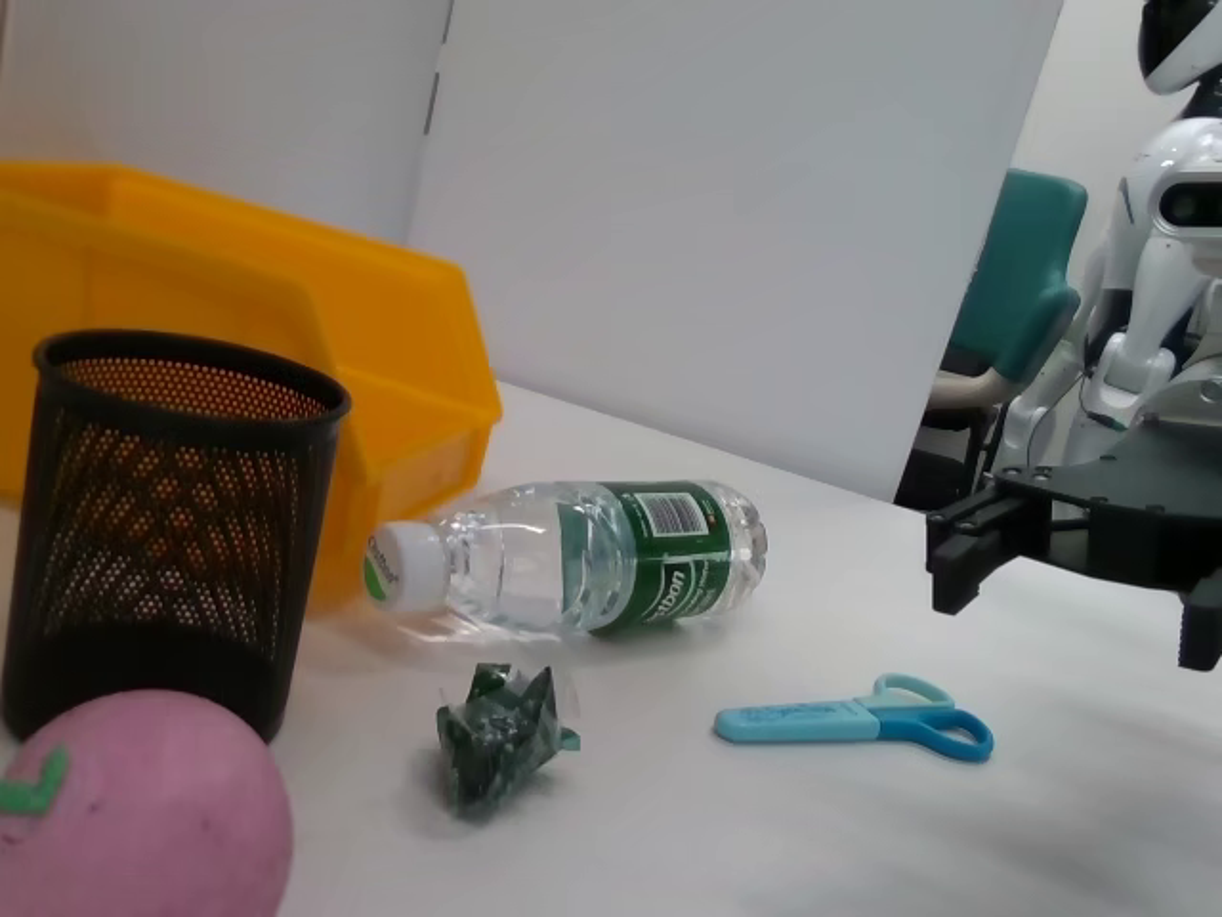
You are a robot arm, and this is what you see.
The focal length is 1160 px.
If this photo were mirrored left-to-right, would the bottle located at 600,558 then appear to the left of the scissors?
no

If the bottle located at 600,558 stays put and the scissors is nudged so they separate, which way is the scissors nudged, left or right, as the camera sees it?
right

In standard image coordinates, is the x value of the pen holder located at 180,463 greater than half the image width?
no

